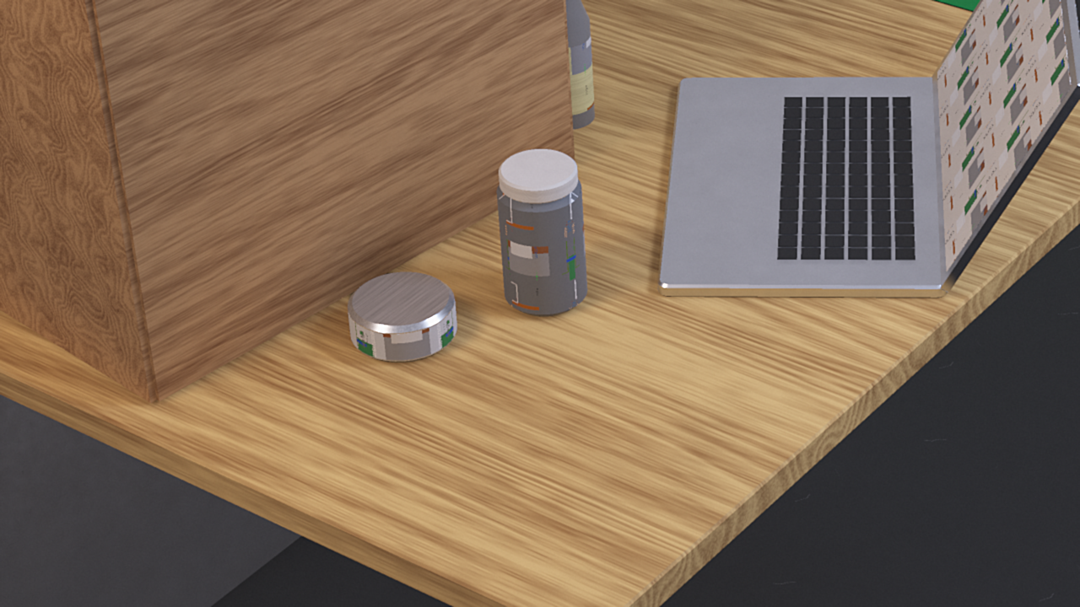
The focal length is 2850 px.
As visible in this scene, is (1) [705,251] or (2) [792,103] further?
(2) [792,103]

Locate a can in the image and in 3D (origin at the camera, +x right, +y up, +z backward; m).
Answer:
(402, 317), at (-0.108, -0.011, -2.226)

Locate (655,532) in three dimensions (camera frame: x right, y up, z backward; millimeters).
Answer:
(83, -164, -2041)

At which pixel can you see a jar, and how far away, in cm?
(542, 233), 222.8 cm

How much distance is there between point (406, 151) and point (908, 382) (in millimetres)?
1552

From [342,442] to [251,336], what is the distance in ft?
0.493

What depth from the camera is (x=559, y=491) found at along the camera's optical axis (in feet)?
6.846

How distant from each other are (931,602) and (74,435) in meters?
1.019

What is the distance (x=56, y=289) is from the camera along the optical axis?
2.239m

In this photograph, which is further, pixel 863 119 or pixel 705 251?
pixel 863 119

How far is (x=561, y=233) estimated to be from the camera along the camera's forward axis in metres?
2.232

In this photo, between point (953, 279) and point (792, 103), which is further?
point (792, 103)

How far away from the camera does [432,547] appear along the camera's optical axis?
204.1cm

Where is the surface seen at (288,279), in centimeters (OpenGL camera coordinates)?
(-20.0, 1.9, -226.0)

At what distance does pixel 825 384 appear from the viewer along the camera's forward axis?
7.150ft

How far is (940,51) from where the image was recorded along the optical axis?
2603 mm

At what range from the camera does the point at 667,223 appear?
236.1cm

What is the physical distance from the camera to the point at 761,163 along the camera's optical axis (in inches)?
95.77

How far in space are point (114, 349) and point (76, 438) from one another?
3.091ft
